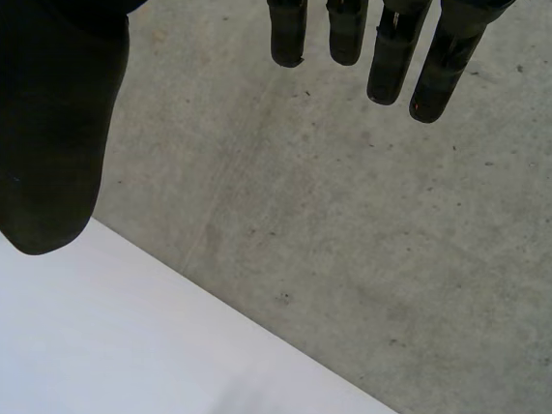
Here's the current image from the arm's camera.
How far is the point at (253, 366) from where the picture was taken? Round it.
61 centimeters

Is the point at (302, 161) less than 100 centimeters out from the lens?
Yes

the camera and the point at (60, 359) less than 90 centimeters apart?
Yes

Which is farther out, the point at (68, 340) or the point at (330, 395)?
The point at (330, 395)

